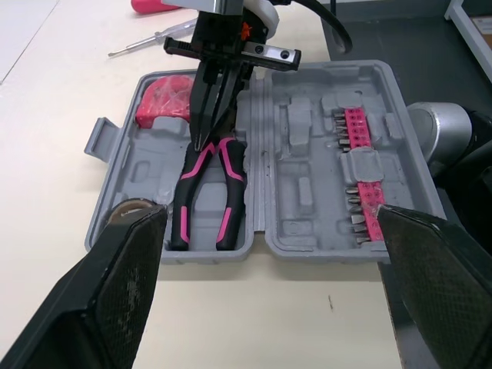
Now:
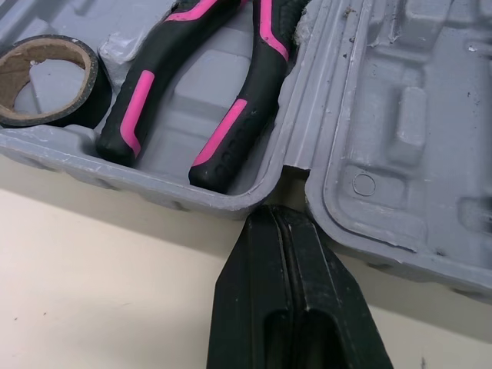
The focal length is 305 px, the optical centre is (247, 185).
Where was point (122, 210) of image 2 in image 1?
[188, 272]
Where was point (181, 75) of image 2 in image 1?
[195, 201]
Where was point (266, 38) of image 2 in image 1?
[230, 175]
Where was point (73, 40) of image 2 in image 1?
[140, 199]
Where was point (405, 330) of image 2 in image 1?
[326, 286]
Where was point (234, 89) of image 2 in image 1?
[222, 201]
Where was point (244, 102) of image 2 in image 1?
[230, 208]
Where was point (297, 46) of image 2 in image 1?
[246, 173]
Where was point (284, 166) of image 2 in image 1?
[254, 231]
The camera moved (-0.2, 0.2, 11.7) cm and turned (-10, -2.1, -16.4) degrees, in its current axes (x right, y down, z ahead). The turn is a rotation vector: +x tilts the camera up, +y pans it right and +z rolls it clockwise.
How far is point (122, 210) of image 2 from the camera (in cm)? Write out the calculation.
In image 1: (188, 272)
Lens distortion: small
With the camera's turn undone = (188, 272) rotated by (10, 2.1, 16.4) degrees = (187, 199)
Disparity in x = 187 - 122 = 65 px
Pixels from centre = 187 - 247 = -60 px
Depth = (focal length * move right - pixels from centre * move ahead) / disparity = (305 * (-0.2) - (-60) * 11.7) / 65 = (-61 - (-702)) / 65 = 641 / 65 = 9.9 cm
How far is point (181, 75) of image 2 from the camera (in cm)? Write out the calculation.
In image 1: (195, 201)
Lens distortion: small
With the camera's turn undone = (195, 201) rotated by (10, 2.1, 16.4) degrees = (211, 134)
Disparity in y = 134 - 75 = 59 px
Pixels from centre = 134 - 185 = -51 px
Depth = (focal length * move down - pixels from centre * move ahead) / disparity = (305 * 0.2 - (-51) * 11.7) / 59 = (61 - (-596.7)) / 59 = 657.7 / 59 = 11.1 cm
